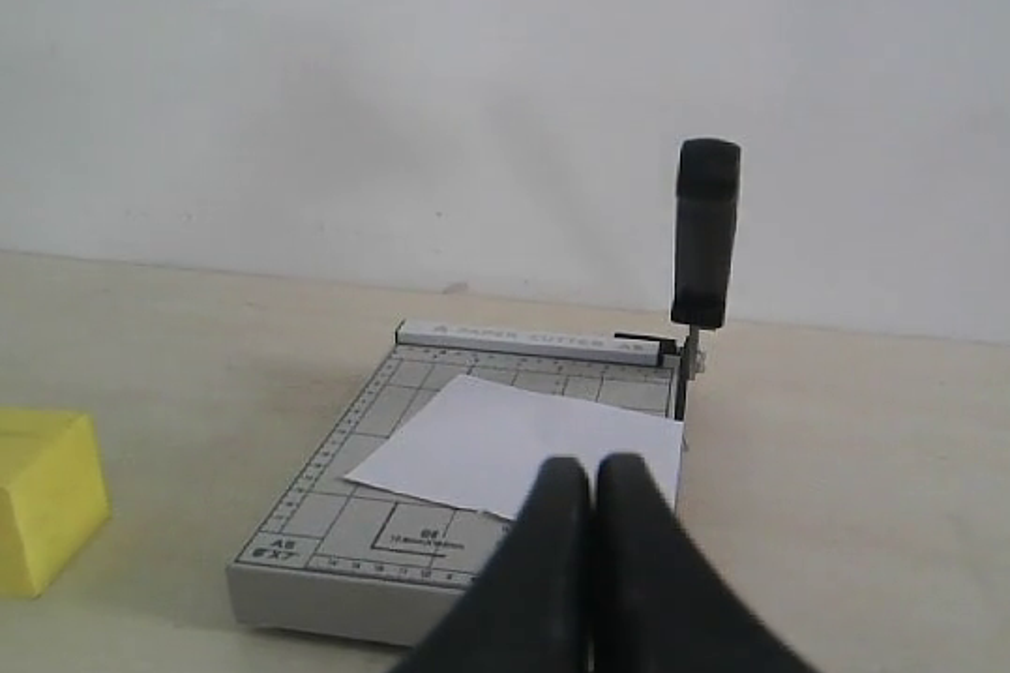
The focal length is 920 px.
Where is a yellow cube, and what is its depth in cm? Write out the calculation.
Position in the image: (51, 477)
Edges: (55, 411), (55, 576)
Apparent size = 576 − 411 = 165 px
Real size ≈ 7.6 cm
Depth = focal length × real size / apparent size = 920 × 7.6 / 165 = 42.4 cm
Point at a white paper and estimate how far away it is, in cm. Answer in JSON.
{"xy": [473, 452], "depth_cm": 46.8}
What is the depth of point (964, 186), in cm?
63.8
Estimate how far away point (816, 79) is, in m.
0.627
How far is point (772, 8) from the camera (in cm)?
61.4
